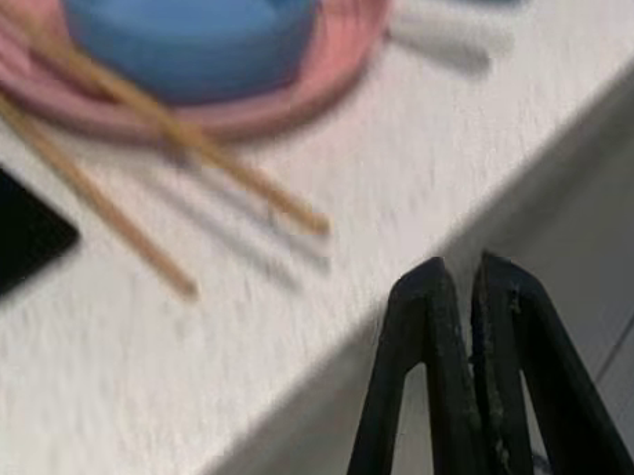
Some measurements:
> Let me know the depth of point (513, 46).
Approximately 0.453 m.
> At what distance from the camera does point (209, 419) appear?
Approximately 0.309 m.
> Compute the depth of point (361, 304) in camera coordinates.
Approximately 0.346 m.
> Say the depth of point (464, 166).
Approximately 0.397 m.
